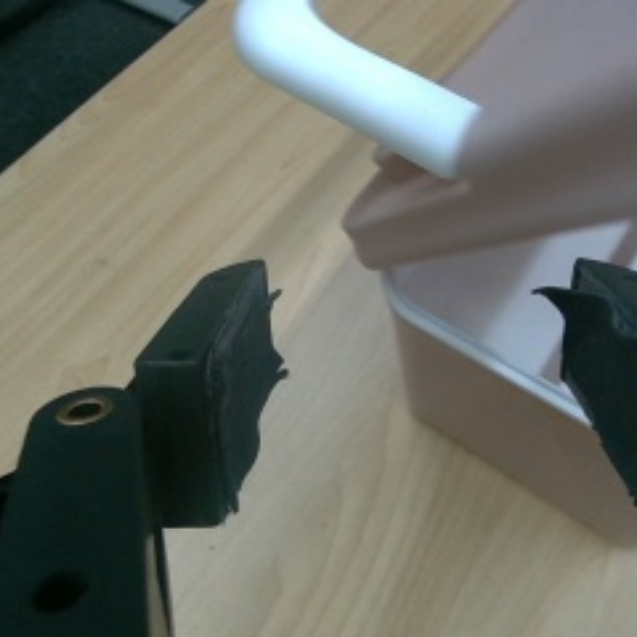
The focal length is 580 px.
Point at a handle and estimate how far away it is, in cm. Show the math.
Position in the image: (380, 99)
Edge pixels: (333, 115), (370, 50)
Size in the image = √((370 - 333)² + (115 - 50)²) = 75 px
Actual size ≈ 1.7 cm
Distance = focal length × actual size / size in the image = 580 × 1.7 / 75 = 13.1 cm
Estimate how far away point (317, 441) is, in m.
0.312
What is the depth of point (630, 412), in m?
0.090
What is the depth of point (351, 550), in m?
0.285
